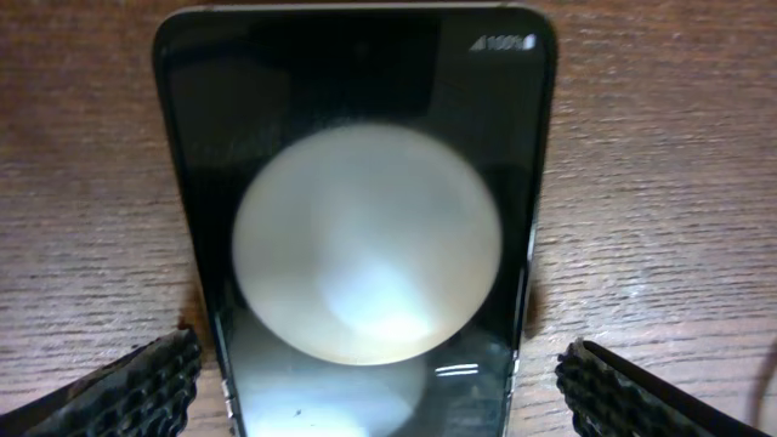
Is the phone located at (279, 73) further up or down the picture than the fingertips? In the picture, the phone located at (279, 73) appears further up.
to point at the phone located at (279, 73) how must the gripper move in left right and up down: Lining up the fingers on the phone means moving them 0.7 inches left and 2.5 inches up.
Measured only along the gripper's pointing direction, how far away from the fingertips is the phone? Along where the gripper points, the separation between its tips and the phone is 0.2 inches.
